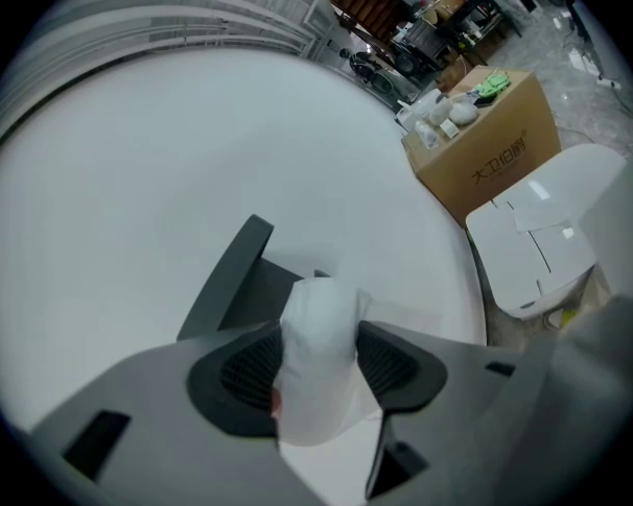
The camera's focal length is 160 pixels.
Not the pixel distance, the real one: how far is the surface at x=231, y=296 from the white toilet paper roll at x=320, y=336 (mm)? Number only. 58
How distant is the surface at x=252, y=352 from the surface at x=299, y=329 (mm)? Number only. 34
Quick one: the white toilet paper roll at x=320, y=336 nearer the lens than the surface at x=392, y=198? yes
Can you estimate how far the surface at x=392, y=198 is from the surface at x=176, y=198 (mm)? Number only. 491
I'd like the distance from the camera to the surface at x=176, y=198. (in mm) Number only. 163
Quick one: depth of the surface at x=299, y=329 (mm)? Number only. 91
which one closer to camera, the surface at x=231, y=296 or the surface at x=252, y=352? surface at x=252, y=352
